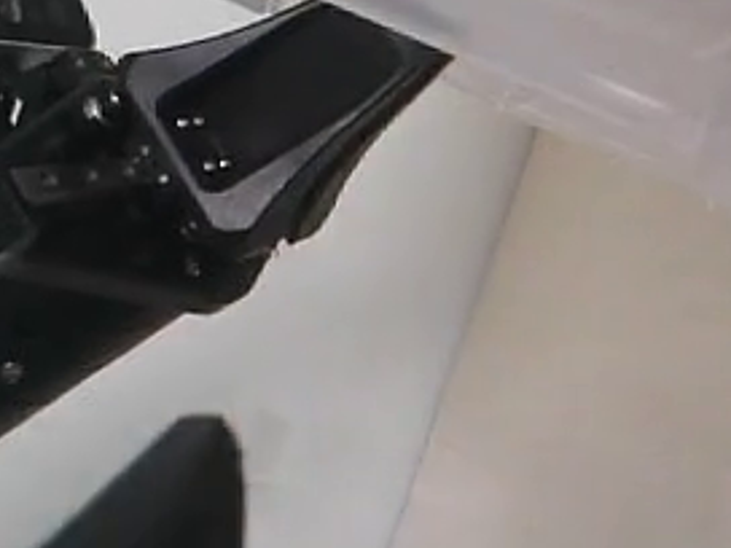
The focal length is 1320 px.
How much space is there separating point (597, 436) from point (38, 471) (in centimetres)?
43.4

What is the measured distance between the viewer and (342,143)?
0.309 meters

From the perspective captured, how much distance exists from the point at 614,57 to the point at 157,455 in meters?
0.223

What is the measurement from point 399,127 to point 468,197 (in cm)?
7.3

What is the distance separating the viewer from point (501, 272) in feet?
3.038

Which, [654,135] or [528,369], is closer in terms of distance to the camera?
[654,135]

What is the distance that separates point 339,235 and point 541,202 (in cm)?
15.1

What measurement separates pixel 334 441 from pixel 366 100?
2.161 ft

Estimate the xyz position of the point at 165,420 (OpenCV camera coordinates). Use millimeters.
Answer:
(-133, 97, 928)

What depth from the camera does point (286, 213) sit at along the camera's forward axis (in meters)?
0.309

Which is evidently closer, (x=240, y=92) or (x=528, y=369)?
(x=240, y=92)

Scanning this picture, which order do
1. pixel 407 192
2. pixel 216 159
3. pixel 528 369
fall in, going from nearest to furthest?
pixel 216 159, pixel 528 369, pixel 407 192

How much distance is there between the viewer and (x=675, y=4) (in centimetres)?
26.8

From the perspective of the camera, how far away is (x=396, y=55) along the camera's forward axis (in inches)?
12.16

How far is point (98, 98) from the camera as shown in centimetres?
30.9

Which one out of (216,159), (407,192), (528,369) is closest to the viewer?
(216,159)

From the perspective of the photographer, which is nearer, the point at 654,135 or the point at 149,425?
the point at 654,135

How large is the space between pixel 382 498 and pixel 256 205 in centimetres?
66.9

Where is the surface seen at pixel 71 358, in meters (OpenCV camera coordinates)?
(-0.070, 0.020, 0.330)

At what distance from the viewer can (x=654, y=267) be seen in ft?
2.062

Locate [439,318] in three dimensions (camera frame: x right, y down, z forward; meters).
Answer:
(0.054, 0.032, 0.963)

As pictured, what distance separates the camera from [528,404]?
29.60 inches

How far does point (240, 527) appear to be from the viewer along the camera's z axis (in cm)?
12.4
